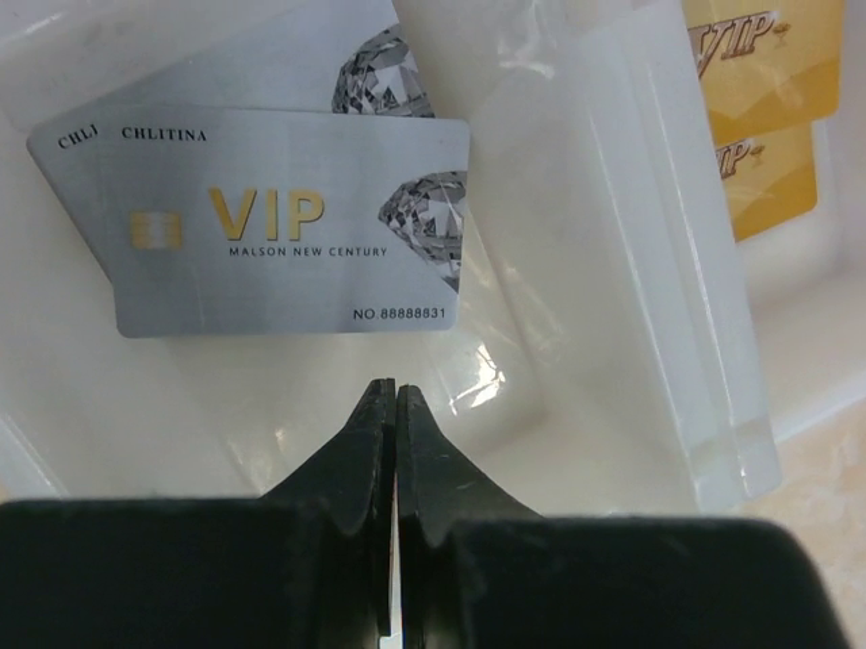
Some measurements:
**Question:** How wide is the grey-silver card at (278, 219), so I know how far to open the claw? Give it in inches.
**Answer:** 2.0

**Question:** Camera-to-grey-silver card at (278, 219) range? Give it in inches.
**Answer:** 5.3

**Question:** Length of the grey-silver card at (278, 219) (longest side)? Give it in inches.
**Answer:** 3.5

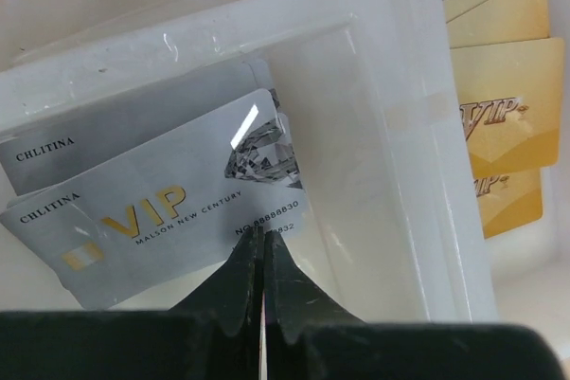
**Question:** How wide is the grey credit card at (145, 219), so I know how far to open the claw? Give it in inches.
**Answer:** 1.8

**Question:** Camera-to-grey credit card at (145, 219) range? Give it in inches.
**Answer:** 5.2

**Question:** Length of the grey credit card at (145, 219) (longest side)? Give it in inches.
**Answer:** 3.4

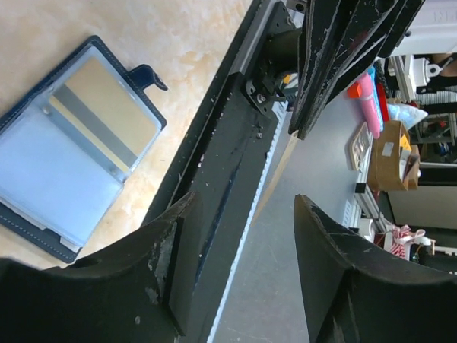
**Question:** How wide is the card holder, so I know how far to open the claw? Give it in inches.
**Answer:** 3.8

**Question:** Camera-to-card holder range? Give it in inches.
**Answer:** 9.1

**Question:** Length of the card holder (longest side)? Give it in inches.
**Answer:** 6.2

